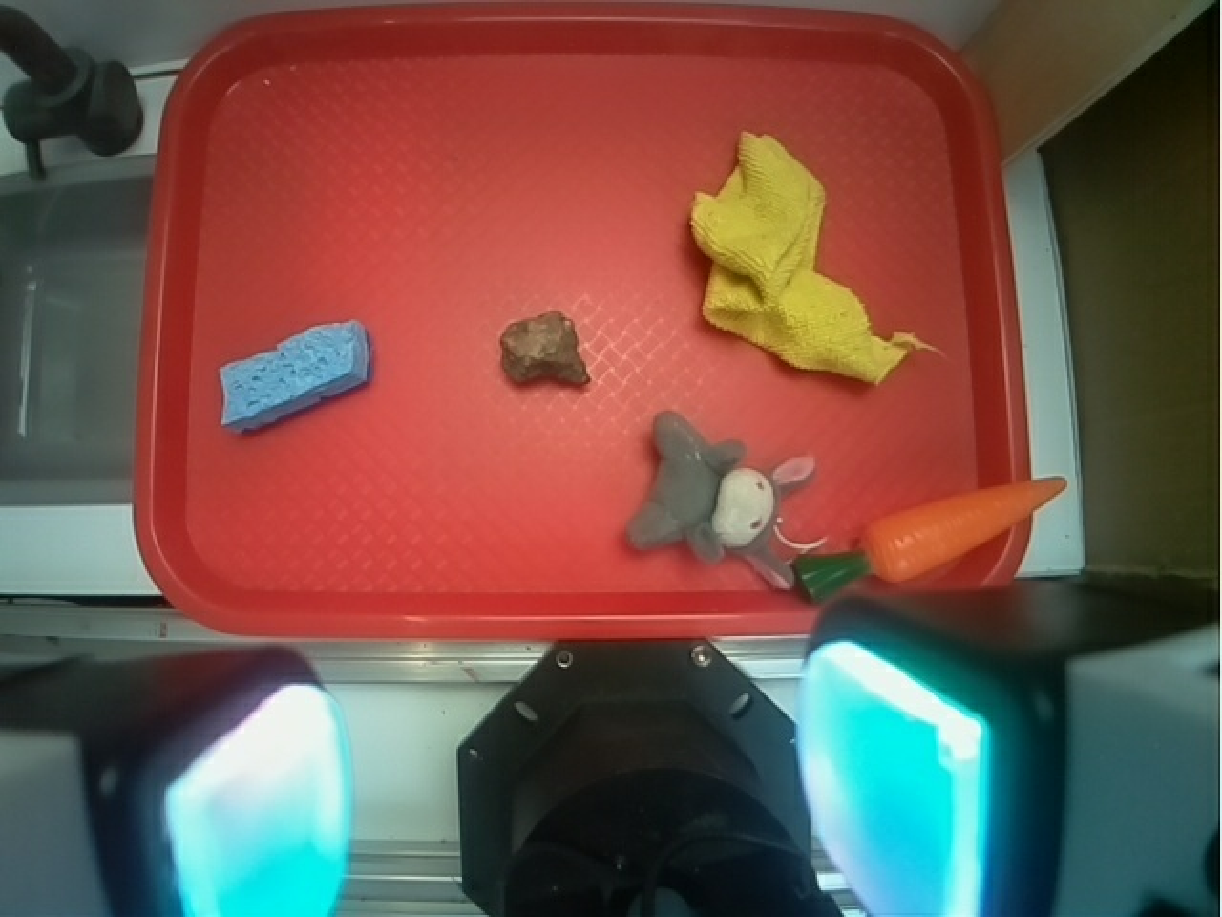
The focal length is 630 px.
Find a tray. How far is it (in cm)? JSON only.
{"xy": [575, 115], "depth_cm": 30.5}
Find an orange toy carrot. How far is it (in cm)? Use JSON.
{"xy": [946, 530], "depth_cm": 27.2}
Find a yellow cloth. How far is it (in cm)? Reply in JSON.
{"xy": [783, 268], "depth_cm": 26.4}
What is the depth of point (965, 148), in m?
0.302
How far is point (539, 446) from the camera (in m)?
0.292
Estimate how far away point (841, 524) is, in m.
0.291
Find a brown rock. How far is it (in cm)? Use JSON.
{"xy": [545, 348], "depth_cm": 26.6}
